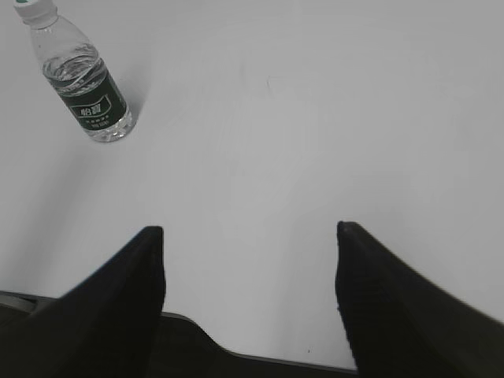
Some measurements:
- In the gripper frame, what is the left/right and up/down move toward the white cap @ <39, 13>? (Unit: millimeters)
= 181 to the left / 60 up
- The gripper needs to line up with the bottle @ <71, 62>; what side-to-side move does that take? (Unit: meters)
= 0.164 to the left
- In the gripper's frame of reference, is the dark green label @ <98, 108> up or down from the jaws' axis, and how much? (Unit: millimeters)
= 33 down
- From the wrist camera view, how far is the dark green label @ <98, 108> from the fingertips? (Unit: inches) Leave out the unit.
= 13.7
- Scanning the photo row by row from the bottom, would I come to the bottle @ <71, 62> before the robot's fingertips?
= no
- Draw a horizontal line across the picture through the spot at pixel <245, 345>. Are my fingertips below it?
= no
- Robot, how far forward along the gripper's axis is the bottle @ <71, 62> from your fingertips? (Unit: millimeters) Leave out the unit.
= 284
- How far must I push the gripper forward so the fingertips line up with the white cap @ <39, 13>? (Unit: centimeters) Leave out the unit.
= 27.9
